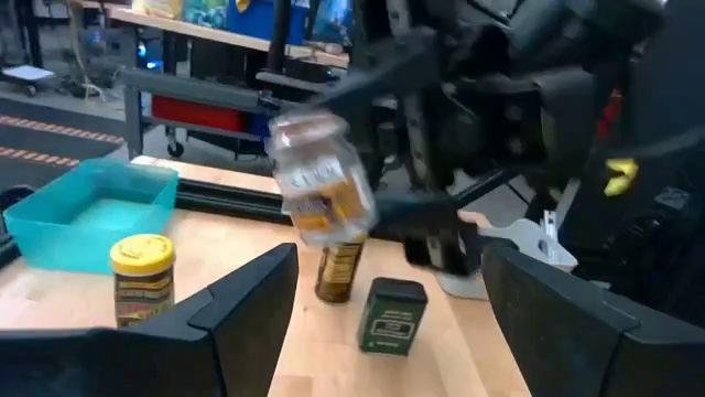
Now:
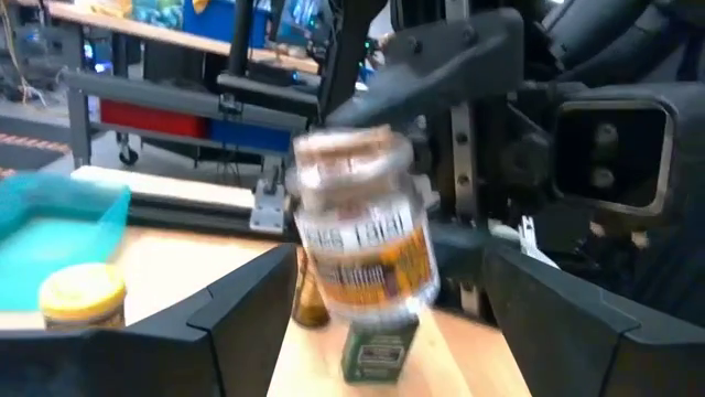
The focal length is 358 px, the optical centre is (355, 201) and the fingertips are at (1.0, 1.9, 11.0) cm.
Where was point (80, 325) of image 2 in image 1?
[140, 280]
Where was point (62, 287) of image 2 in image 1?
[127, 249]
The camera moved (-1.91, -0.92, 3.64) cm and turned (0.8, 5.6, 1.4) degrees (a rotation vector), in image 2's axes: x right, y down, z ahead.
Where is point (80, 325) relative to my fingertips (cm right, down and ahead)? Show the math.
Same point in image 1: (140, 280)
Lens distortion: small
Without the rotation = (140, 280) rotated by (-0.8, -5.6, -1.4) degrees = (91, 297)
Disparity in y = 297 − 325 = -28 px
Pixels from centre = 297 − 201 = 96 px
Depth = (focal length × move down − pixels from centre × move ahead) / disparity = (358 × (-0.92) − 96 × 3.64) / (-28) = (-329.36 − 349.44) / (-28) = -678.8 / (-28) = 24.2 cm
Right of the camera ≈ -18.8 cm
Down from the camera ≈ 8.5 cm
Offset = (right, down, depth) − fingertips = (-18.8, 8.5, 24.2) − (1.0, 1.9, 11.0) = (-19.8, 6.6, 13.2) cm
Would closing now pinch that exact spot? no
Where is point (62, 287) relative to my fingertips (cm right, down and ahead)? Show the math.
Same point in image 1: (127, 249)
Lens distortion: small
Without the rotation = (127, 249) rotated by (-0.8, -5.6, -1.4) degrees = (75, 264)
Disparity in y = 264 − 287 = -23 px
Pixels from centre = 264 − 201 = 63 px
Depth = (focal length × move down − pixels from centre × move ahead) / disparity = (358 × (-0.92) − 63 × 3.64) / (-23) = (-329.36 − 229.32) / (-23) = -558.68 / (-23) = 24.3 cm
Right of the camera ≈ -20.2 cm
Down from the camera ≈ 5.9 cm
Offset = (right, down, depth) − fingertips = (-20.2, 5.9, 24.3) − (1.0, 1.9, 11.0) = (-21.2, 4.0, 13.3) cm
Would closing now pinch that exact spot? no
